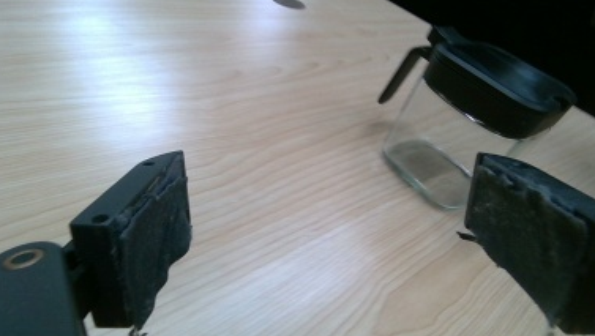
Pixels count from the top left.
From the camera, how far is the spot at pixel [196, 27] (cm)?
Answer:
33.8 centimeters.
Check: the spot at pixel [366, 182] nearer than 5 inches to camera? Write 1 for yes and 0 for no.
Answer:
0
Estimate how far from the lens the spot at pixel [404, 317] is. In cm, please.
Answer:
It's roughly 16.5 centimeters from the lens.
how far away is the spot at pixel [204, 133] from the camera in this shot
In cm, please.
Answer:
The spot at pixel [204, 133] sits about 22.5 centimeters away.
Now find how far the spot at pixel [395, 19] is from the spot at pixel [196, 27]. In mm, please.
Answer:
Around 353 millimeters, point to point.
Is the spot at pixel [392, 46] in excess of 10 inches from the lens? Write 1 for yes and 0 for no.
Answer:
1
